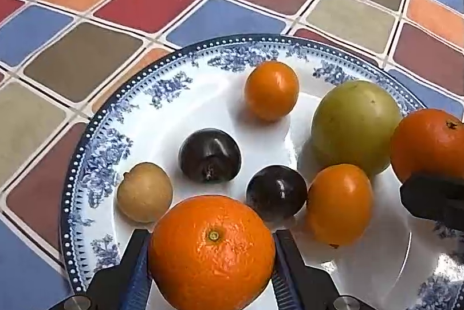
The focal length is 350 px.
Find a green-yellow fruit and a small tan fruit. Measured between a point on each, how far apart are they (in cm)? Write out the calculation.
Green-yellow fruit: at (356, 126), depth ≈ 15.3 cm
Small tan fruit: at (143, 193), depth ≈ 15.1 cm
Difference across the image ≈ 10.1 cm
Depth difference = 15.3 − 15.1 = 0.2 cm
Distance = √(difference across the image² + depth difference²) = √(10.1² + 0.2²) = 10.1 cm
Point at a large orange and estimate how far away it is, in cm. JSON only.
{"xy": [212, 256], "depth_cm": 9.4}
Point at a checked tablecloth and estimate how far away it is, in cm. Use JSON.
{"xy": [146, 1], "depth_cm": 27.0}
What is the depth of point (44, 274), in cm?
15.1
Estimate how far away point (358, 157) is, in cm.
15.6
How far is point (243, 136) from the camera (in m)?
0.19
